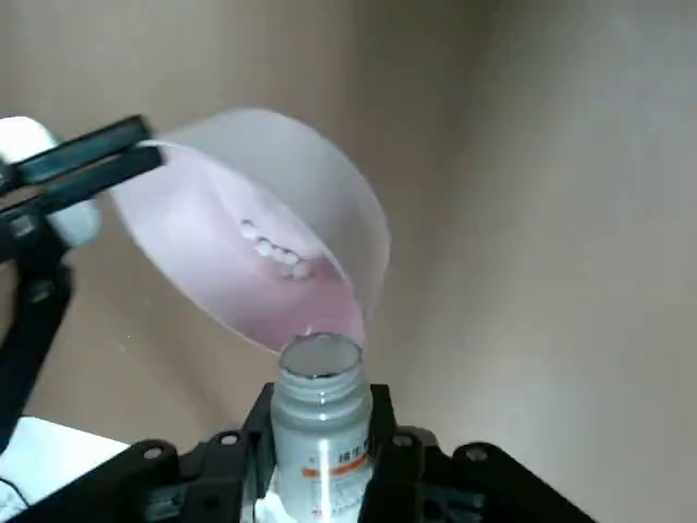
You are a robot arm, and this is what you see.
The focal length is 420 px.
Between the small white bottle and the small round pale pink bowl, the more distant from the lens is the small round pale pink bowl.
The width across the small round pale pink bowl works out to 11.2 cm.
